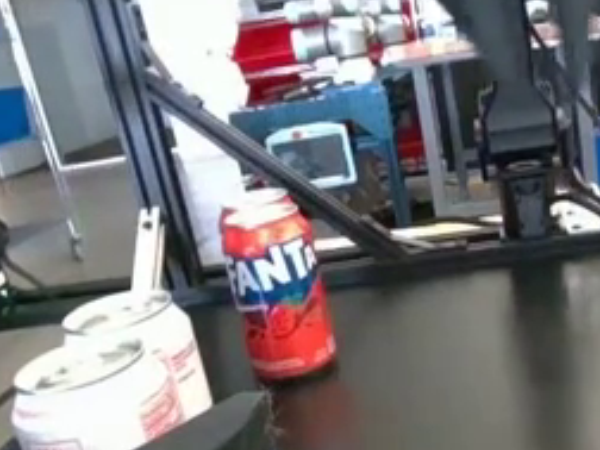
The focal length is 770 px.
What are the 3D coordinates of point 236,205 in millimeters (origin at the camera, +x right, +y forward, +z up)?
(-43, 579, 13)

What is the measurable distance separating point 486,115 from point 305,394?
0.303 m

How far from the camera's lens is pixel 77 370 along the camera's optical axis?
349 mm

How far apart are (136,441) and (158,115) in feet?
1.629

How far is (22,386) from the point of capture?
1.143 ft

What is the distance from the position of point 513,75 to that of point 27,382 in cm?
24.8

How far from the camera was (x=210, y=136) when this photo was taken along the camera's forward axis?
76.3 cm

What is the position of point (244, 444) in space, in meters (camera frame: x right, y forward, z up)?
(-0.006, 0.094, -0.026)

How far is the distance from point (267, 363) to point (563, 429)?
0.756 ft

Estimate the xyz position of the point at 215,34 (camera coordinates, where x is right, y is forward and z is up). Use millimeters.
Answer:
(-362, 3719, 861)

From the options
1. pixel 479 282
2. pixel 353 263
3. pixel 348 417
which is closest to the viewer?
pixel 348 417

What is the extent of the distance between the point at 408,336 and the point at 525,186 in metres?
0.211

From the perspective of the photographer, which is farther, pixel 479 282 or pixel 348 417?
pixel 479 282

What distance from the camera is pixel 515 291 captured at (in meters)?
0.662

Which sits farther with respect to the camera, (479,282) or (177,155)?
(177,155)

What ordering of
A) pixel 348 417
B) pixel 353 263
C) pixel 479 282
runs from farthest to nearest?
pixel 353 263 → pixel 479 282 → pixel 348 417

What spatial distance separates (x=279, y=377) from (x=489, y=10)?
0.341 meters

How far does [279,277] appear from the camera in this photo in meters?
0.553

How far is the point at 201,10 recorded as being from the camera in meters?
3.752

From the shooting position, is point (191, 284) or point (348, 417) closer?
point (348, 417)

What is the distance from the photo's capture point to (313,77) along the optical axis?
300.9 cm

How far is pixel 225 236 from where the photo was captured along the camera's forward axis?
56.8cm

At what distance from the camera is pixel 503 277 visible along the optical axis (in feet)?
2.311
